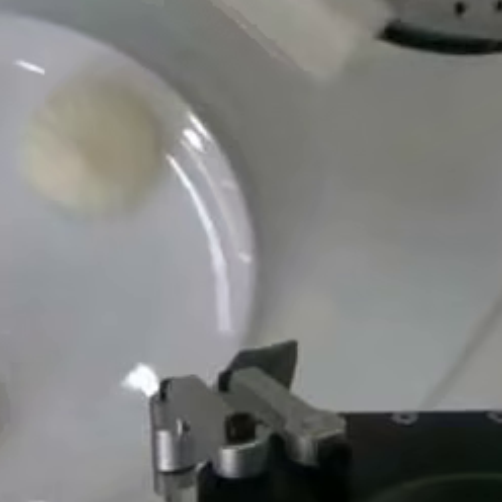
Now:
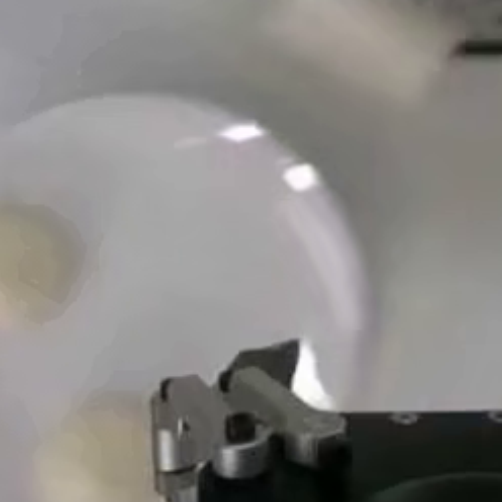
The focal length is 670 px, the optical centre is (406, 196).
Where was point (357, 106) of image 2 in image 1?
[286, 83]
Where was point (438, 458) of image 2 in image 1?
on the gripper
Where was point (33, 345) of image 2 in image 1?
out of view
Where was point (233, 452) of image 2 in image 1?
on the gripper
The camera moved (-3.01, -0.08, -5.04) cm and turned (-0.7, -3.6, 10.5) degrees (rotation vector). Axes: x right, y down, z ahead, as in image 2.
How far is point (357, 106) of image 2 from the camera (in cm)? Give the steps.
Same point in image 1: (286, 83)
Lens distortion: small
With the camera's turn undone = (286, 83) rotated by (0.7, 3.6, -10.5) degrees = (310, 96)
Parallax in x = 310 - 357 = -47 px
Pixels from centre = 310 - 406 = -96 px
Depth = (focal length * move right - pixels from centre * move ahead) / parallax = (670 * (-3.01) - (-96) * (-5.04)) / (-47) = (-2016.7 - 483.84) / (-47) = -2500.54 / (-47) = 53.2 cm
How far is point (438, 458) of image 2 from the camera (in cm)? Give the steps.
Same point in image 1: it moves with the camera, so can't triangulate
Depth by eye: about 15.1 cm
